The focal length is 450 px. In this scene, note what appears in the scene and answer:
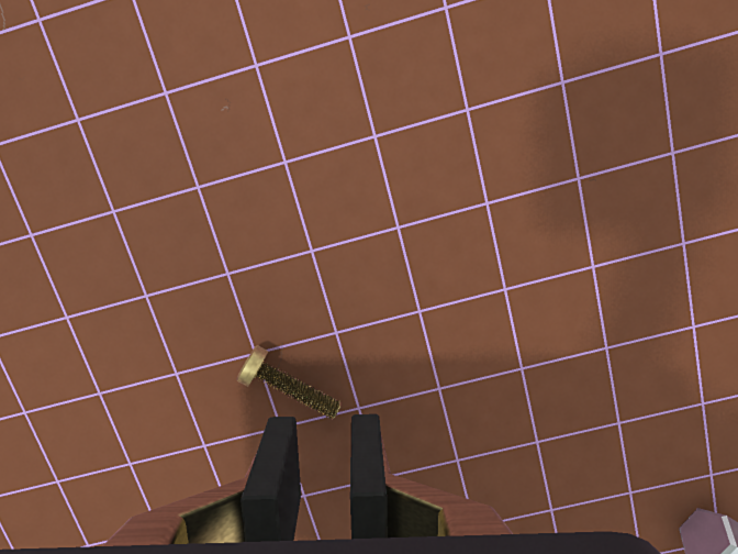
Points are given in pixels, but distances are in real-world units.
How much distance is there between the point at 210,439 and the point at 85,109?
10.1 centimetres

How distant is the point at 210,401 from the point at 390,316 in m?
0.061

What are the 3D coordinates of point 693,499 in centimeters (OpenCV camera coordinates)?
(10.3, 7.1, 14.3)

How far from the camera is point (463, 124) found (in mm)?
119

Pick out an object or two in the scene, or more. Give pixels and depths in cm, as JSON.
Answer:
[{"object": "bolt", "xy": [287, 384], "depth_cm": 12.6}]

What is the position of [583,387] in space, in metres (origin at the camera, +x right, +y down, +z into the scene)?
(0.064, 0.033, 0.135)

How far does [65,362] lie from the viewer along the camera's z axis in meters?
0.133

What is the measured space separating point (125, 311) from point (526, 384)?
0.121 meters

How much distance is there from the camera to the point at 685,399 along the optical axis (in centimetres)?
13.6

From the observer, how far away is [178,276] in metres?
0.127

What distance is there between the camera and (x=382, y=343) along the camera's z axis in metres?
0.132

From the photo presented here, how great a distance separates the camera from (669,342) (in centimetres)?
13.2

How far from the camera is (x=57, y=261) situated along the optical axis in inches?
4.97

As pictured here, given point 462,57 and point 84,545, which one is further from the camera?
point 84,545

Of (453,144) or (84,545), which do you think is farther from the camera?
(84,545)

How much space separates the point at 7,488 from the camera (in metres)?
0.142

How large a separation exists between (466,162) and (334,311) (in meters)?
0.055
